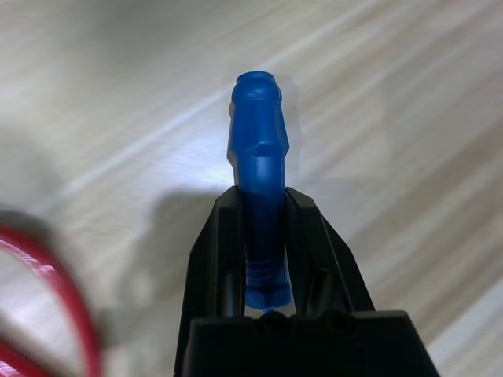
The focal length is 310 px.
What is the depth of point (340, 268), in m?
0.09
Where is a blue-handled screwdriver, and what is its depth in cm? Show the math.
Location: (259, 156)
Edge pixels: (257, 71), (259, 308)
Apparent size = √((259 - 257)² + (308 - 71)²) = 237 px
Physical size ≈ 9.6 cm
Distance = focal length × physical size / apparent size = 310 × 9.6 / 237 = 12.6 cm
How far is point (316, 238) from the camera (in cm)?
10.0
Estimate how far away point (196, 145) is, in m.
0.14
